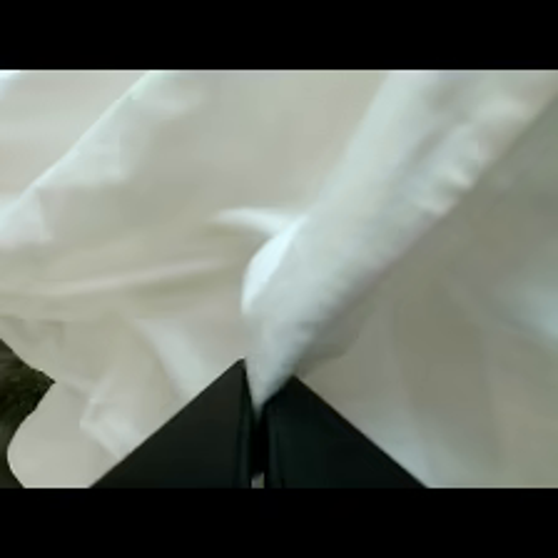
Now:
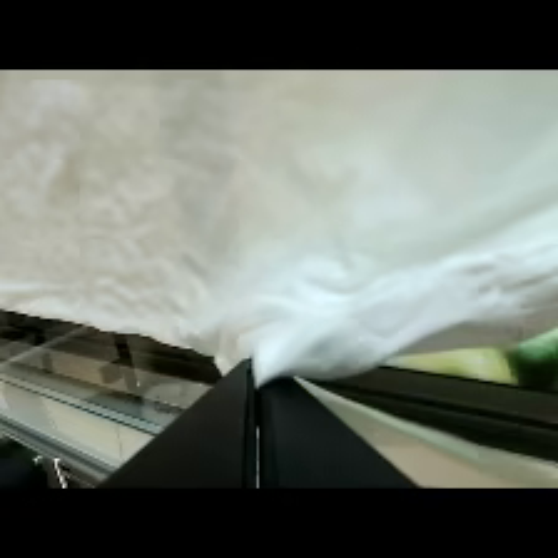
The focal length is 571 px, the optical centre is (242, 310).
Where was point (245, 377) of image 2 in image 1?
on the gripper
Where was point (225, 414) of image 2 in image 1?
on the gripper
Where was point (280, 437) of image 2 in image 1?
on the gripper
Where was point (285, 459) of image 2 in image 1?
on the gripper
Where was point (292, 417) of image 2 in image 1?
on the gripper
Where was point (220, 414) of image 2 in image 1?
on the gripper
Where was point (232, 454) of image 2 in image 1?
on the gripper
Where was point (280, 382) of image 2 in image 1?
on the gripper
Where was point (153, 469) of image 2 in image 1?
on the gripper
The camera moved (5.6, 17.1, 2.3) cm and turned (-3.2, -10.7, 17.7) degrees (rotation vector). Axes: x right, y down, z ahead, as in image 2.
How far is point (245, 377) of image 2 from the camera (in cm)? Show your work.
In image 1: it moves with the camera, so can't triangulate
Estimated depth ≈ 14.9 cm
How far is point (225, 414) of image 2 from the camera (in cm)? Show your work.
In image 1: it moves with the camera, so can't triangulate
Estimated depth ≈ 12.6 cm
